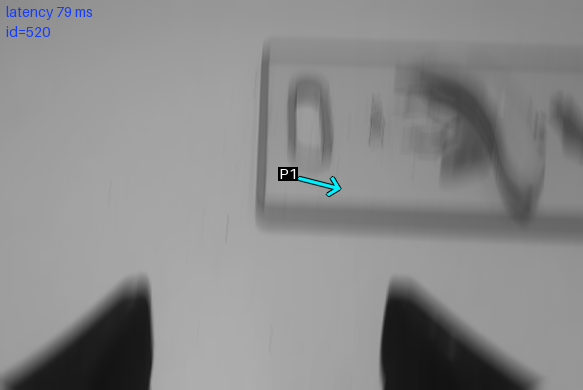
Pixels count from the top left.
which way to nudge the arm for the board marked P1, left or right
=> Right.
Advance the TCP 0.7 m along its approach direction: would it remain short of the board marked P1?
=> No.
